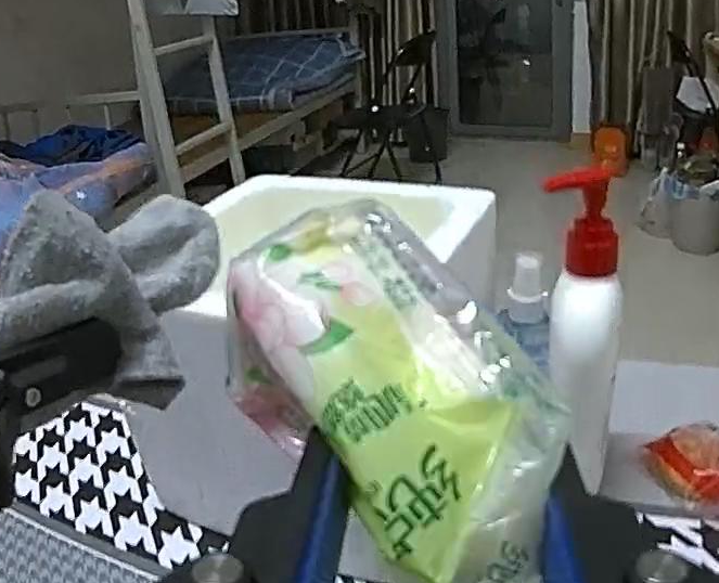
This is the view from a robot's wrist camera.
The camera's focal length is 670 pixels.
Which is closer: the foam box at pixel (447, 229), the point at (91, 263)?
point at (91, 263)
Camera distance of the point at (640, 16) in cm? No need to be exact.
313
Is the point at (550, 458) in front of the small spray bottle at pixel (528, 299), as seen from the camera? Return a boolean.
true
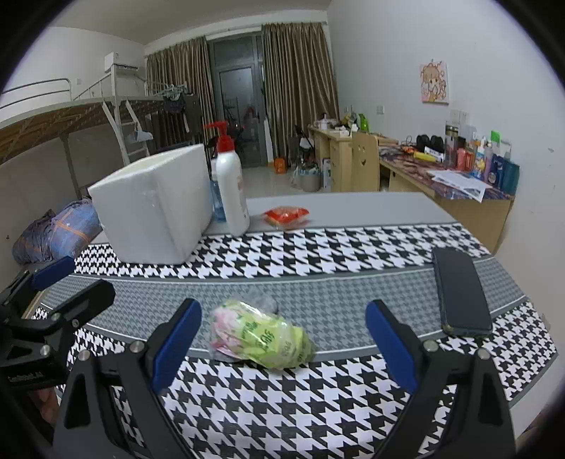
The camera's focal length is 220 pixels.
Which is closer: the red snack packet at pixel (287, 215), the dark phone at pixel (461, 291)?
dark phone
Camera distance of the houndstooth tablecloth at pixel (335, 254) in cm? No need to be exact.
31
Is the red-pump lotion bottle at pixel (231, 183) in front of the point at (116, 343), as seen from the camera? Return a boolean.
false
